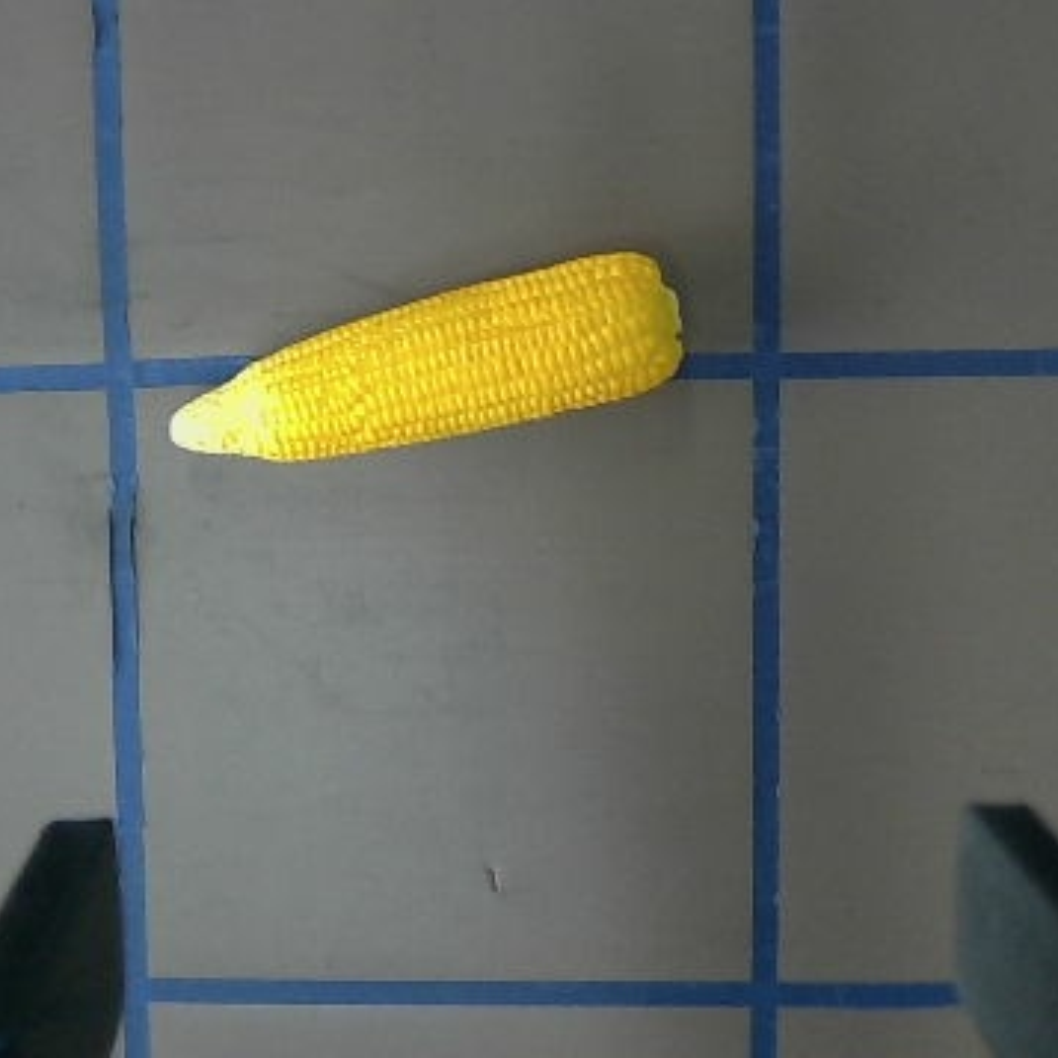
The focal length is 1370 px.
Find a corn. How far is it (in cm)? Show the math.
Pixel: (579, 333)
Endpoints: (170, 433), (677, 310)
Size in the image = sqrt((677 - 170)^2 + (433 - 310)^2) = 522 px
Real size ≈ 18.4 cm
Depth = focal length * real size / size in the image = 1370 * 18.4 / 522 = 48.3 cm
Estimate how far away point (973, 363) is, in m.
0.503
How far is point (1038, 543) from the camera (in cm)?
50.6
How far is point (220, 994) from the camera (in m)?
0.528
